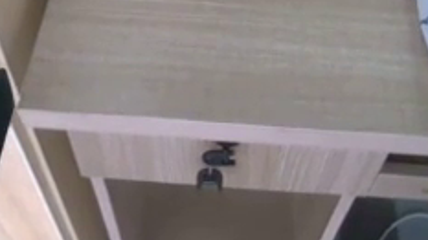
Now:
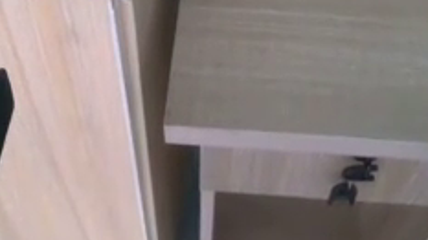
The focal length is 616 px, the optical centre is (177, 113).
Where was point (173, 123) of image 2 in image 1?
[28, 107]
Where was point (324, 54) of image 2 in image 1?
[186, 39]
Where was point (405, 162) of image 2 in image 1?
[267, 147]
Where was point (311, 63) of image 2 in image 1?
[172, 47]
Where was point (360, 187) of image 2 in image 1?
[225, 172]
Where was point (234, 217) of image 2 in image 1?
[166, 208]
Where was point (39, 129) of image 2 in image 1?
out of view
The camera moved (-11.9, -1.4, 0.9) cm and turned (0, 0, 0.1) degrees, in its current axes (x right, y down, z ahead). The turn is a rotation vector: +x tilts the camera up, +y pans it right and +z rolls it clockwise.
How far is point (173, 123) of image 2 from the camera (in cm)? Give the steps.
Match in image 1: (28, 107)
Lens distortion: small
Without the rotation = (28, 107) rotated by (0, 0, -0.1) degrees = (28, 107)
Parallax in x = 28 - 173 = -145 px
Pixels from centre = 28 - 177 = -149 px
Depth = (focal length * move right - pixels from centre * move ahead) / parallax = (616 * (-11.9) - (-149) * 0.9) / (-145) = (-7330.4 - (-134.1)) / (-145) = -7196.3 / (-145) = 49.6 cm
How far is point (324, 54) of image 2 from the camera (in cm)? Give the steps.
Match in image 1: (186, 39)
Lens distortion: small
Without the rotation = (186, 39) rotated by (0, 0, -0.1) degrees = (186, 39)
Parallax in x = 186 - 324 = -138 px
Pixels from centre = 186 - 177 = 9 px
Depth = (focal length * move right - pixels from centre * move ahead) / parallax = (616 * (-11.9) - 9 * 0.9) / (-138) = (-7330.4 - 8.1) / (-138) = -7338.5 / (-138) = 53.2 cm
